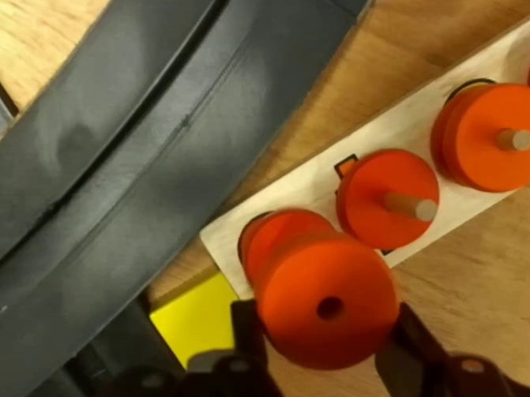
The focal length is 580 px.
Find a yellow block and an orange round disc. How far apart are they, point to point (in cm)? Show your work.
Yellow block: pixel (192, 320), depth: about 22.3 cm
Orange round disc: pixel (508, 109), depth: about 19.7 cm
Offset across the image: about 13.1 cm
Depth offset = 22.3 - 19.7 = 2.6 cm
Distance = sqrt(offset across the image^2 + depth offset^2) = sqrt(13.1^2 + 2.6^2) = 13.4 cm
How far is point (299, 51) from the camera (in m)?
0.17
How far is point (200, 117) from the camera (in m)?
0.18
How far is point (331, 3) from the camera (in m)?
0.17
